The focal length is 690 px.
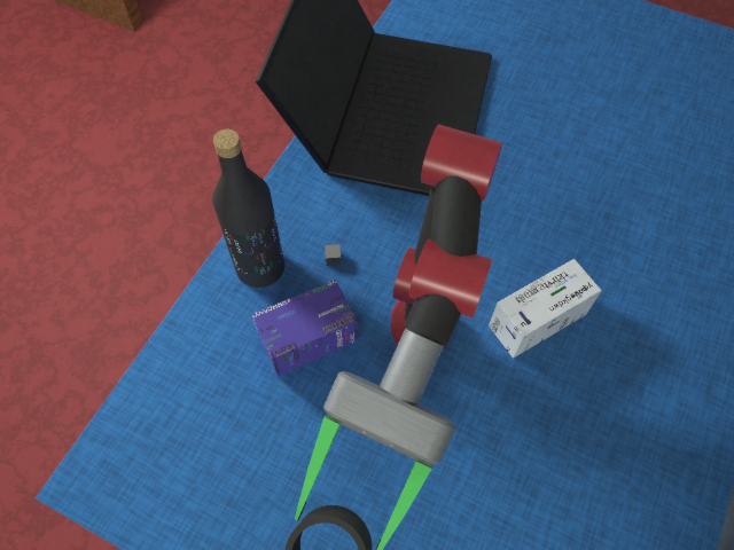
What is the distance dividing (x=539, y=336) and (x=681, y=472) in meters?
0.255

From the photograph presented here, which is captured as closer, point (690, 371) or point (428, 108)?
point (690, 371)

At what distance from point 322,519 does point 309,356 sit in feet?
0.895

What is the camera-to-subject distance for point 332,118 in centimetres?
115.9

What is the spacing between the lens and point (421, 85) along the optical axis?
1237 millimetres

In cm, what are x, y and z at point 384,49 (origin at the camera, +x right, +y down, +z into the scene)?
(3.3, -41.6, 127.8)

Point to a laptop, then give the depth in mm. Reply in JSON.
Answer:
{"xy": [368, 92], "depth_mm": 1229}

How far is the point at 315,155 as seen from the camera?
1.115 m

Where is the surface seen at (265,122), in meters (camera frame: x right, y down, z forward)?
(-0.339, -0.512, 2.314)

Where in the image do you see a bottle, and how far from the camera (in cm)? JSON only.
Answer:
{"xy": [247, 215], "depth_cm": 88.7}

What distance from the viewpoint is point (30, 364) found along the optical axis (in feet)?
6.217

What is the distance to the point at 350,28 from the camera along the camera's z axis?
122.1 centimetres

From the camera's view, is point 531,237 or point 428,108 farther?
point 428,108

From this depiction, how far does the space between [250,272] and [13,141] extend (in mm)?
1661

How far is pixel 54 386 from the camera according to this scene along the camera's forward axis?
6.119 feet

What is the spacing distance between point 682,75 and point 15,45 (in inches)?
88.66

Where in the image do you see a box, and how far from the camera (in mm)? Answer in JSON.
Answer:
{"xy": [306, 327], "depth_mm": 948}

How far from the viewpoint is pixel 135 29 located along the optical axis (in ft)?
8.234

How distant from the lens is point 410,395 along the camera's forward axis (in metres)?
0.756

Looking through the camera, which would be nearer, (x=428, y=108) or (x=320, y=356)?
(x=320, y=356)
